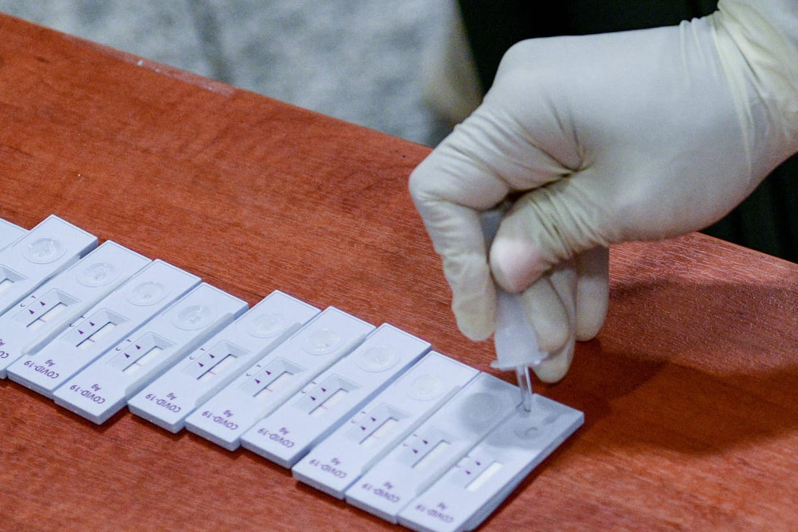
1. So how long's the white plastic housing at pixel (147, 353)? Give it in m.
0.067 metres.
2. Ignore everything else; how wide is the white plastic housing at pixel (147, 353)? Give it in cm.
1.6 centimetres.
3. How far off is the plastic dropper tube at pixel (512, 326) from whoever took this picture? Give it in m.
0.628 metres.
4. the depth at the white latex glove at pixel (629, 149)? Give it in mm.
612 millimetres.
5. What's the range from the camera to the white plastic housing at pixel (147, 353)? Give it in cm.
65.8 centimetres.
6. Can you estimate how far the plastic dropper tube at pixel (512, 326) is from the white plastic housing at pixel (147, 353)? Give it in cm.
12.8 centimetres.
